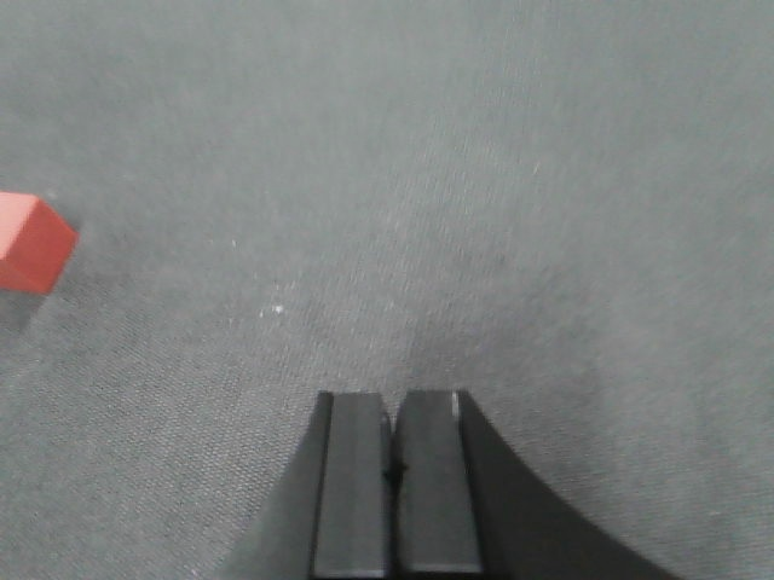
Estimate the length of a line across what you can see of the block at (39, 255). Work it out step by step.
Physical size ≈ 4.6 cm
Edges: (39, 197), (39, 294)
Size in pixels = 294 - 197 = 97 px
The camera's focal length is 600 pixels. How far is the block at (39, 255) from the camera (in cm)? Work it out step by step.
Distance = focal length * physical size / size in pixels = 600 * 4.6 / 97 = 28.5 cm
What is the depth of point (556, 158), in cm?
29.9
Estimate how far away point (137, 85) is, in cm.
35.4
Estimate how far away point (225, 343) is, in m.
0.267
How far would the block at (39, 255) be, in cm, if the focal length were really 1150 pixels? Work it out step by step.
Distance = focal length * physical size / size in pixels = 1150 * 4.6 / 97 = 54.5 cm
